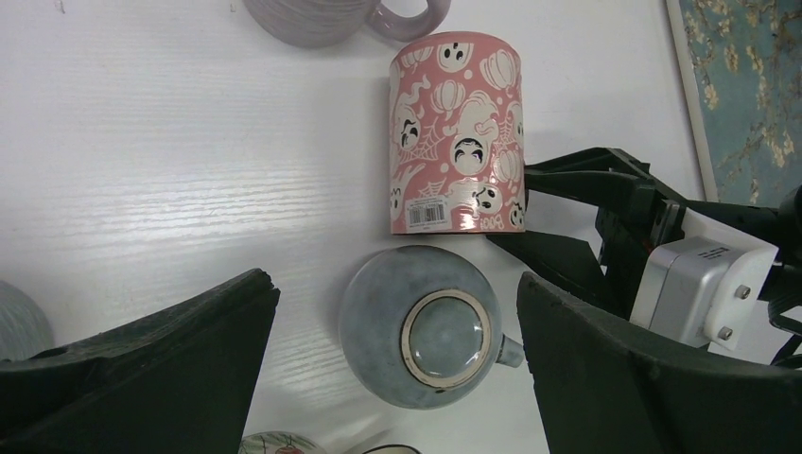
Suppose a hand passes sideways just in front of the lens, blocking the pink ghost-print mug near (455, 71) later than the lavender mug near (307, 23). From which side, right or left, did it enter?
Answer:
Left.
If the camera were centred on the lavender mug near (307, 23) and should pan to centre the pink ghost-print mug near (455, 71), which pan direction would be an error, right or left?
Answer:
Left.
